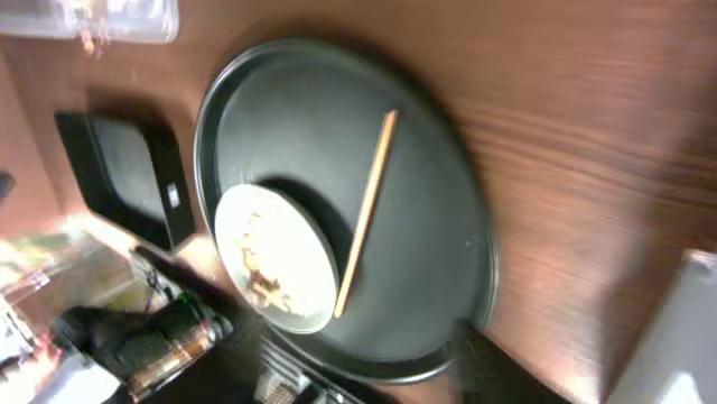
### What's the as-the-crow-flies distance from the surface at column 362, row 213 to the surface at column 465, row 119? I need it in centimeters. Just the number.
13.0

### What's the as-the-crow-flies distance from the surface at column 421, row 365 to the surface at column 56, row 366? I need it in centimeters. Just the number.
45.4

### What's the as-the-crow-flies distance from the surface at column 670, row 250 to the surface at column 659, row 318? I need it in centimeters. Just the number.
4.9

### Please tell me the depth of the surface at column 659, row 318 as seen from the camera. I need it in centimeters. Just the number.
23.7

